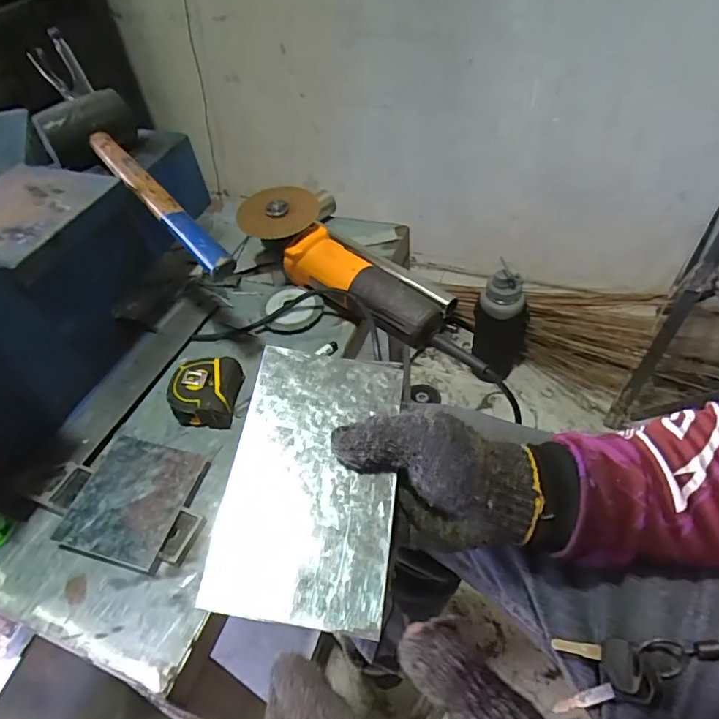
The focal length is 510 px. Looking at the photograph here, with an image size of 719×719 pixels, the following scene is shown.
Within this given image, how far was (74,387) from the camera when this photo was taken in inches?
20.51

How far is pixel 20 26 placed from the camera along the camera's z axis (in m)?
1.15

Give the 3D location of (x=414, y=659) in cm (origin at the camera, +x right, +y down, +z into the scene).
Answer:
(2.6, 14.0, 24.3)

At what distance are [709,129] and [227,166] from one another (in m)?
1.17

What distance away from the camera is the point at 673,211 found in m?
1.11

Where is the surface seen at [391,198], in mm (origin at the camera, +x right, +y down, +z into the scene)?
(90, -457, 1432)

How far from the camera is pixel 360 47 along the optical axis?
1154 mm

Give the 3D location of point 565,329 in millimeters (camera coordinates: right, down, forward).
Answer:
(452, -67, 1128)

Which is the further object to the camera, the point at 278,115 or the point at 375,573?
the point at 278,115

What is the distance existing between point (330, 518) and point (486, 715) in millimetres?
122

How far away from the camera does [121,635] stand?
396 mm

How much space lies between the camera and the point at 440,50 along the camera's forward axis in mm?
1046

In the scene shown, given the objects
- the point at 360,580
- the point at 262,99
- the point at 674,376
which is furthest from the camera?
the point at 262,99

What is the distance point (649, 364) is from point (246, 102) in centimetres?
113.7

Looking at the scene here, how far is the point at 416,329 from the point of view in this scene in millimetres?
538

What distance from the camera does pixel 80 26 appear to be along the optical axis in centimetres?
115.1

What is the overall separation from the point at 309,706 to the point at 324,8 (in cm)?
128.1

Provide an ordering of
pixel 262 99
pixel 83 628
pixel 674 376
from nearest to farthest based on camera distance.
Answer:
pixel 83 628 < pixel 674 376 < pixel 262 99

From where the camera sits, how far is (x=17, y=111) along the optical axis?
766 mm

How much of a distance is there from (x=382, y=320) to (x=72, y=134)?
0.39 m

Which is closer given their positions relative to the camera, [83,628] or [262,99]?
[83,628]

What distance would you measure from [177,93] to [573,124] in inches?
39.69

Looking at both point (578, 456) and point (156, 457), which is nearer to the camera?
point (578, 456)
